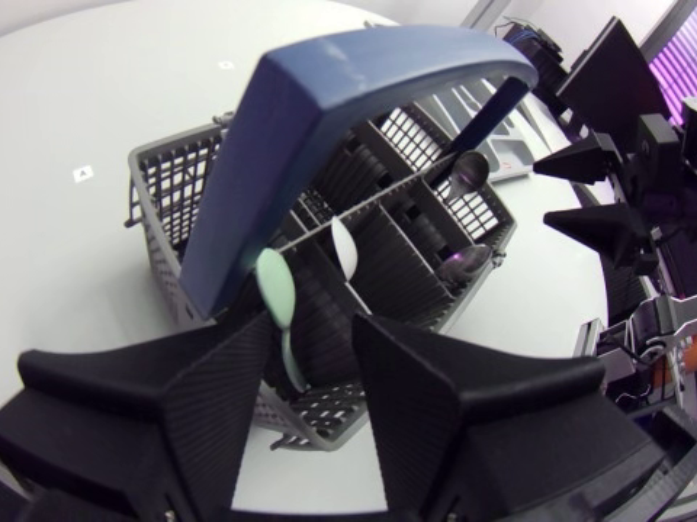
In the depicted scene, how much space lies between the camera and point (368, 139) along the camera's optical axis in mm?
235

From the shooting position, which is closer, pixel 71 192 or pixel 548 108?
pixel 71 192

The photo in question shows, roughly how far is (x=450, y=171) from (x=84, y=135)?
328 mm

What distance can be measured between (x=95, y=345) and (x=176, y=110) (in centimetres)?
24.0

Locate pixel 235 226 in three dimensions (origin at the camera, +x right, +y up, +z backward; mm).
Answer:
(-25, 7, -69)

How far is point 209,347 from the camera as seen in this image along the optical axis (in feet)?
0.204

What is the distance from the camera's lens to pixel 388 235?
0.626 feet

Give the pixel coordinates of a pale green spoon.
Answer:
[278, 287]

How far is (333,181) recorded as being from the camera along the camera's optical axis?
0.270 m

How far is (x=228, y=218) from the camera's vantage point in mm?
69

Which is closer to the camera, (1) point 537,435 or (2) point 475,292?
(1) point 537,435

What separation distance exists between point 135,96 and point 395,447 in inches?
14.55

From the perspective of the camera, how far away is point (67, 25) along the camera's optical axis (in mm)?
245

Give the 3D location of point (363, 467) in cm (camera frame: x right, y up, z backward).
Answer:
(1.6, -16.0, -21.8)

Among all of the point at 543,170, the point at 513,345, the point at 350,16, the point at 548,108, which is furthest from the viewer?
the point at 548,108

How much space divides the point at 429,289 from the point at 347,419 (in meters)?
0.097

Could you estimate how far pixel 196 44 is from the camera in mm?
335

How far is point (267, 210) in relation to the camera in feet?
0.208
